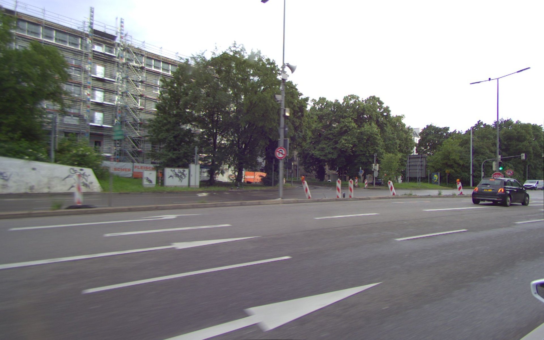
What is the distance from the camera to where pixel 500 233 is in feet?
23.2

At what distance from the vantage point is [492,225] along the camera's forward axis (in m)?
8.15

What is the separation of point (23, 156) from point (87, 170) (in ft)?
12.1

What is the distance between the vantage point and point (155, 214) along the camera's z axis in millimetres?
8794

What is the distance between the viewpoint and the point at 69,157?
68.7 ft

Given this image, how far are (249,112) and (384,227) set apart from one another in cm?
2165

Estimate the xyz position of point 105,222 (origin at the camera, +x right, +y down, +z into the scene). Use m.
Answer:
(-4.49, 1.28, 7.42)

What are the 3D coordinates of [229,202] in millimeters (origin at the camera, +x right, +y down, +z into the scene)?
(-1885, 1256, 11920)

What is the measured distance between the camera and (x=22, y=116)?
765 inches

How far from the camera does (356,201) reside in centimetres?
1390

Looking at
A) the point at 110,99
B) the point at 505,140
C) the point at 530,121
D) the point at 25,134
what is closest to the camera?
the point at 25,134

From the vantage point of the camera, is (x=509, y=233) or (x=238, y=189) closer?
(x=509, y=233)

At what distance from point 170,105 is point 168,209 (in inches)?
870

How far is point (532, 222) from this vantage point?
8.78 meters

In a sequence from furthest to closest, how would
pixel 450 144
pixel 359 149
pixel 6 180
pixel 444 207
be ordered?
1. pixel 450 144
2. pixel 359 149
3. pixel 6 180
4. pixel 444 207

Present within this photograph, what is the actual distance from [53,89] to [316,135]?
4162 cm

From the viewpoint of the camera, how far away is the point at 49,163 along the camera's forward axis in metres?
19.2

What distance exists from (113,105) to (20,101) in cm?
2007

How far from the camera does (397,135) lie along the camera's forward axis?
6567 centimetres

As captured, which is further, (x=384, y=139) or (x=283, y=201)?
(x=384, y=139)

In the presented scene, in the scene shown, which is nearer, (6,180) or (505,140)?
(6,180)

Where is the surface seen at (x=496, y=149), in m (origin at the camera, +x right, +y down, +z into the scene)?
(53.57, -5.21, 67.05)

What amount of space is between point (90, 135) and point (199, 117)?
64.5 feet
